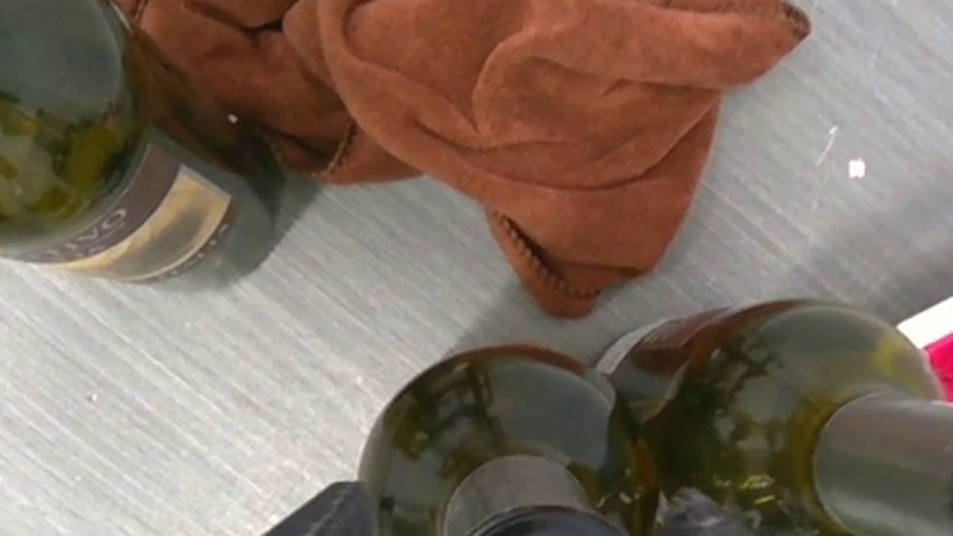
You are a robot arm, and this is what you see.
Comparing the dark bottle at (x=803, y=425) with the brown cloth at (x=504, y=44), which one lies closer to the fingertips of the gripper? the dark bottle
Answer farther or closer: relative to the camera, which way must the brown cloth at (x=504, y=44) move to reach the wine bottle at (x=5, y=119)? closer
Is the brown cloth at (x=504, y=44) on the right-hand or left-hand side of the wine bottle at (x=5, y=119) in this picture? right
